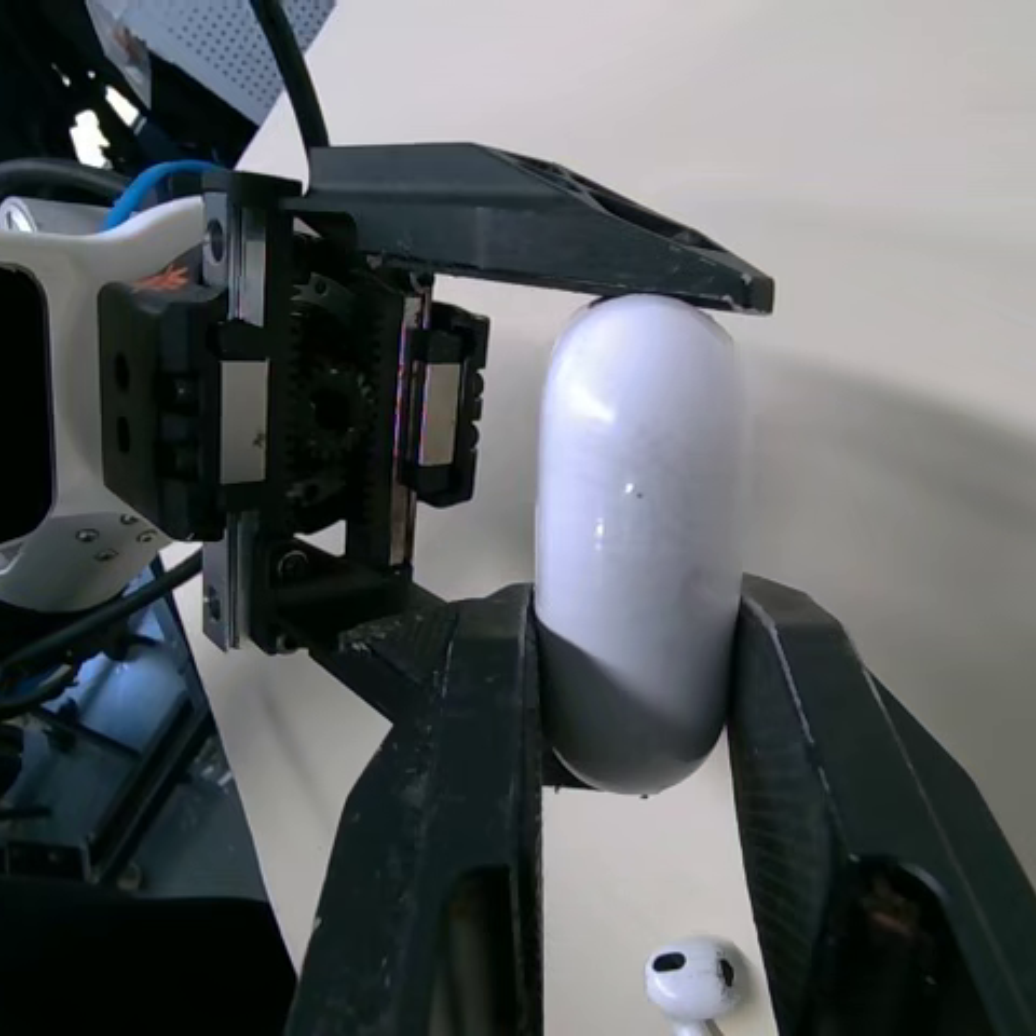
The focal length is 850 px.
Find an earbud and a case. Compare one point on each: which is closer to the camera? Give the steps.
Earbud: pixel (696, 983), depth ≈ 15.8 cm
Case: pixel (642, 497), depth ≈ 7.7 cm
Compare the depths: 7.7 < 15.8
Answer: case
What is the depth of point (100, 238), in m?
0.14
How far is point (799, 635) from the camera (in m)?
0.08
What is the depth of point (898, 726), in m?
0.07
